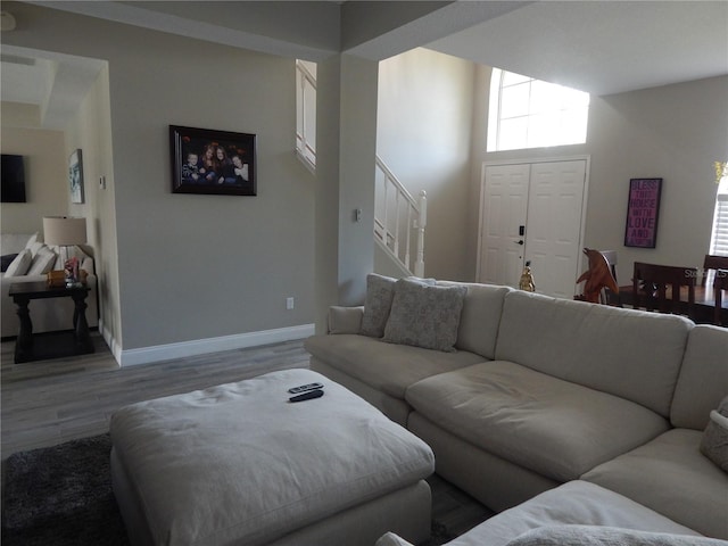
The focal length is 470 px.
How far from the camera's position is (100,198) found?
4242 mm

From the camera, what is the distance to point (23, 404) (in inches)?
121

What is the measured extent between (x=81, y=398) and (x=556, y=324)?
3100 mm

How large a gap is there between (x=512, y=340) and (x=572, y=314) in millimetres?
364

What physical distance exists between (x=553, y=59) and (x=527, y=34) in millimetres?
722

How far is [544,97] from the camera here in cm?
614

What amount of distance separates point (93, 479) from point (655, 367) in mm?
2643

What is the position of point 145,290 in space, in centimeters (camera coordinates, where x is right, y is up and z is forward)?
(-181, -15, 386)

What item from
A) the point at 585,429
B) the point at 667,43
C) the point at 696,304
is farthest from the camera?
the point at 667,43

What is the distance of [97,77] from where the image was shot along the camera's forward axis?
3.93 m

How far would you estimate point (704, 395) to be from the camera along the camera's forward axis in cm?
188

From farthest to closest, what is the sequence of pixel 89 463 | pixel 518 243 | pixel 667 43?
pixel 518 243 → pixel 667 43 → pixel 89 463

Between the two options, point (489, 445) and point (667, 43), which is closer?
point (489, 445)

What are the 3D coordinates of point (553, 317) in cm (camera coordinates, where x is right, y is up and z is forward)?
(102, -24, 251)

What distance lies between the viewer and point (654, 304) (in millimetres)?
3217

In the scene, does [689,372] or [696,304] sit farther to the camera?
[696,304]

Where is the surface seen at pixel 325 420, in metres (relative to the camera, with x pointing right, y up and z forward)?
(-0.15, -0.57, 1.82)

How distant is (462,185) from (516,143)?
95cm

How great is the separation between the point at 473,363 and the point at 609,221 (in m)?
3.76

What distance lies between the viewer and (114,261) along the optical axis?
12.6 feet

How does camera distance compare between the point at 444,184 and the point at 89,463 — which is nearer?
the point at 89,463

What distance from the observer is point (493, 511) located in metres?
2.02

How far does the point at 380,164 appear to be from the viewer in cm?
503
